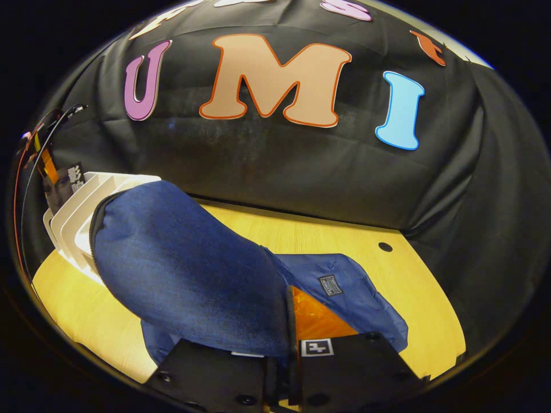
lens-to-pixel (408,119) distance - 0.397m.
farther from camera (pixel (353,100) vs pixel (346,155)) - Pixel (346,155).
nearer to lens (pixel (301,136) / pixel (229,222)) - Pixel (301,136).
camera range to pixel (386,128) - 0.426m.
